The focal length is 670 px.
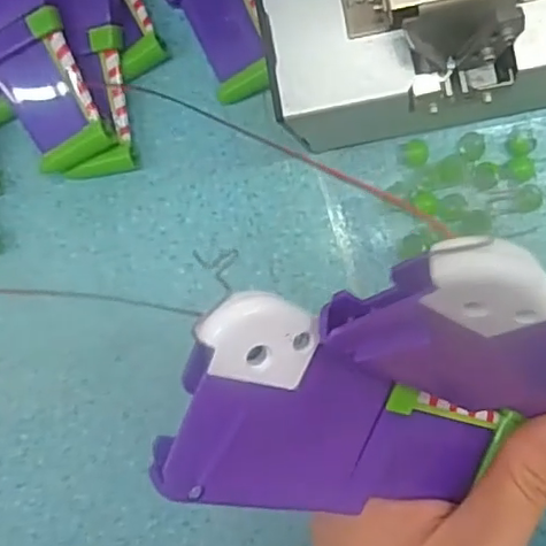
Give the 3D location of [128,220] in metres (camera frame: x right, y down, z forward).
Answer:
(-0.068, -0.026, 0.330)

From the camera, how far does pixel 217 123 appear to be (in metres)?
0.319

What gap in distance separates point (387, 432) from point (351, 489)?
0.018 m

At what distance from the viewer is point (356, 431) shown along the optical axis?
18.0 cm

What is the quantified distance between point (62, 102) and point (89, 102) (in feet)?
0.039

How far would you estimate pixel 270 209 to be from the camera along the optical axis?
319mm

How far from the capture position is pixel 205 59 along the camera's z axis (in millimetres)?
322

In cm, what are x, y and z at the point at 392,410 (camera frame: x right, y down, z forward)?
(3.3, 3.7, 18.4)

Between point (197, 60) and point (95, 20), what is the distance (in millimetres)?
49

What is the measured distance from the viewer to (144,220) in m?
0.330

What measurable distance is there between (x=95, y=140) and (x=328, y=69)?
0.452ft

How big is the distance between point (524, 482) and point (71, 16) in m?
0.274

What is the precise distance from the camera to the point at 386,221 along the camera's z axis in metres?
0.306

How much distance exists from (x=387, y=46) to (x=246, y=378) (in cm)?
13.1

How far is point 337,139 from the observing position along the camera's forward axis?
0.308 metres

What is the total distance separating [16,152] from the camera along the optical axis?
335mm

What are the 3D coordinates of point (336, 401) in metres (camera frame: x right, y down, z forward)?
(0.017, 0.033, 0.174)

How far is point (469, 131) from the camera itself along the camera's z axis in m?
0.293
